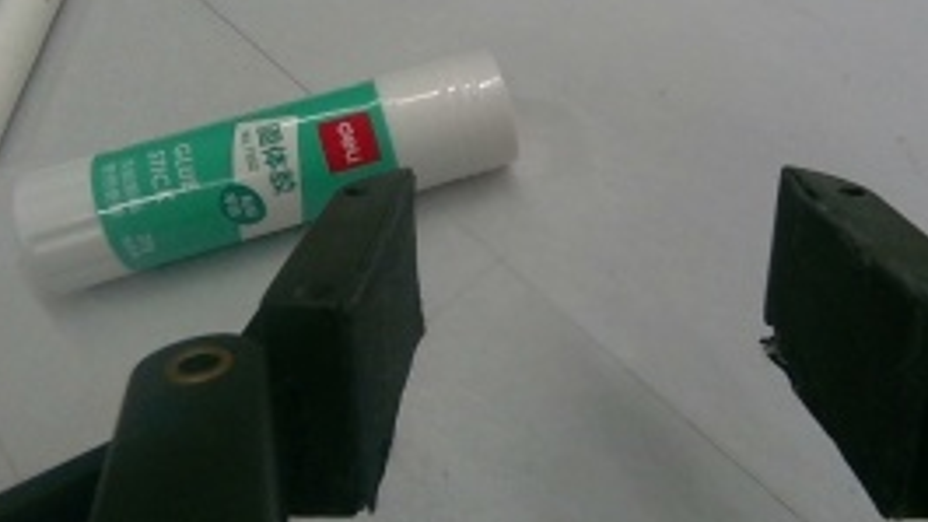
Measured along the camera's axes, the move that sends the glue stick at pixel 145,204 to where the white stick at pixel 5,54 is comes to 2.2in to the left, 1.4in up and 1.6in forward.
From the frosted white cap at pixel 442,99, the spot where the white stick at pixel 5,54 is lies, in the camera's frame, 4.4in to the left, 0.6in up and 1.2in forward.
